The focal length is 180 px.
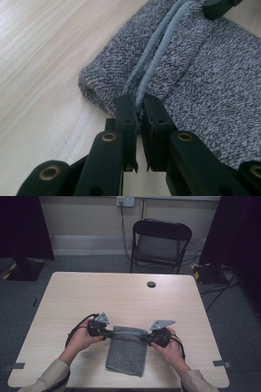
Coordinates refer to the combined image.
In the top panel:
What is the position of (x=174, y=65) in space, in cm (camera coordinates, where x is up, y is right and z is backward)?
(2.3, 3.0, -12.3)

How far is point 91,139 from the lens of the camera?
0.122 meters

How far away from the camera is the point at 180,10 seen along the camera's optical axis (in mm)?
140

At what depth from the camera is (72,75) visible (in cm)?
13.9

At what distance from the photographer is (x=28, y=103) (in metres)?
0.125

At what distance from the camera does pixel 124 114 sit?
0.272ft

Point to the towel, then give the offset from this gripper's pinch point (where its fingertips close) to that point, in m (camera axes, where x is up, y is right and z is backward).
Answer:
(223, 82), offset (0.019, 0.067, -0.022)

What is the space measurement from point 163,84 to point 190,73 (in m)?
0.033

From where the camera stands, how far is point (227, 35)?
0.166 metres

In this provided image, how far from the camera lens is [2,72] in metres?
0.132

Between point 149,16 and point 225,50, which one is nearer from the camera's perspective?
point 149,16

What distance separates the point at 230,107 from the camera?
0.123m

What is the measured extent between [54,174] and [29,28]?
0.476ft

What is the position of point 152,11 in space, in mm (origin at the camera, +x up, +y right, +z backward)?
(67, 16, -137)

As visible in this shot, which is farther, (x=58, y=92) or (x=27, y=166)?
(x=58, y=92)

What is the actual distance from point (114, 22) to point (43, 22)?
0.065 metres

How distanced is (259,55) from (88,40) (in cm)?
15.2

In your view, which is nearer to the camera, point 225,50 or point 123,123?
point 123,123
